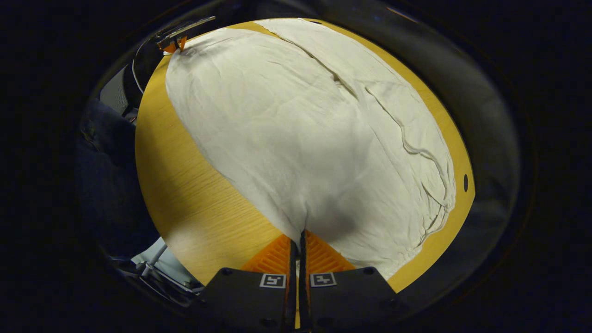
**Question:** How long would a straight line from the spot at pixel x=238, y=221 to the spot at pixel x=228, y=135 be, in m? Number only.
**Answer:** 0.105

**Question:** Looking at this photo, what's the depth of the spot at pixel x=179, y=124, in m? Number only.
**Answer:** 0.143

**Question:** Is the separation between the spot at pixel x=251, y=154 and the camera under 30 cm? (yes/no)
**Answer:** yes

